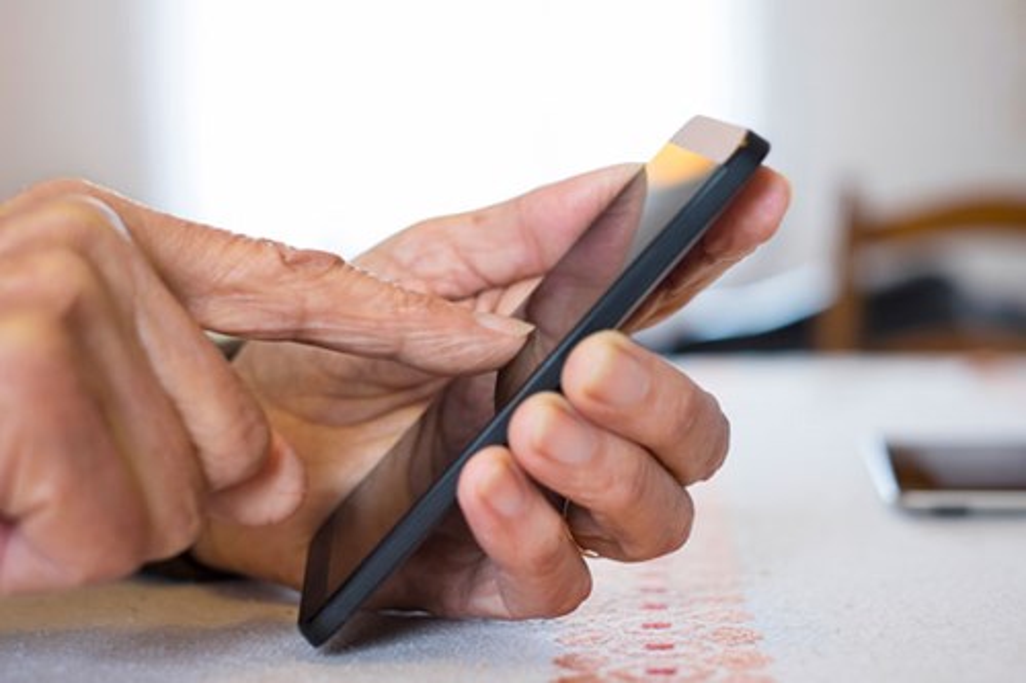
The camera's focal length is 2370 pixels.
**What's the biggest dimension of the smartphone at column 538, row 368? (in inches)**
5.4 in

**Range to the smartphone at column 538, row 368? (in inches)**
18.2 in

